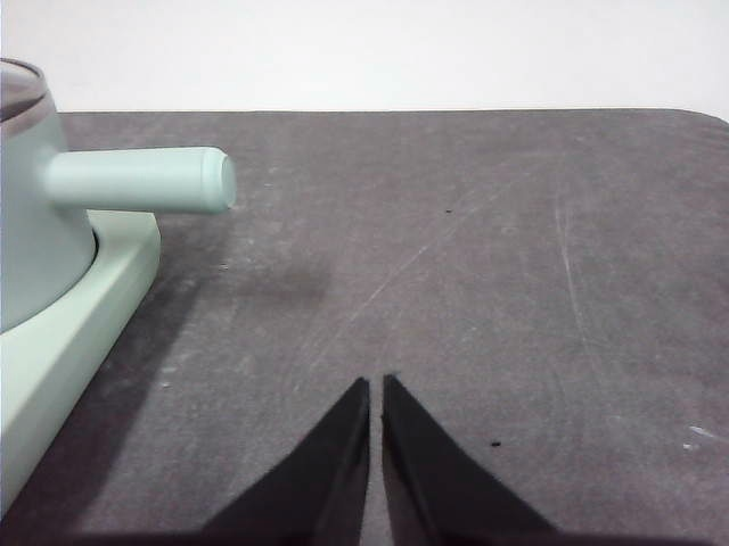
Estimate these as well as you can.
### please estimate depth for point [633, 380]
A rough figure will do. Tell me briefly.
It's 29 cm away.

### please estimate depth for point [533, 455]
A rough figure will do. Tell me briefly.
It's 25 cm away.

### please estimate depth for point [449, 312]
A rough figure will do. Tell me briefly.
It's 34 cm away.

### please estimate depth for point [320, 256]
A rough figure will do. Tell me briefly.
It's 39 cm away.

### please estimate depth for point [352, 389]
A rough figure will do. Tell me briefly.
It's 11 cm away.

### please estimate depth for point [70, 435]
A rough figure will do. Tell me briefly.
It's 25 cm away.

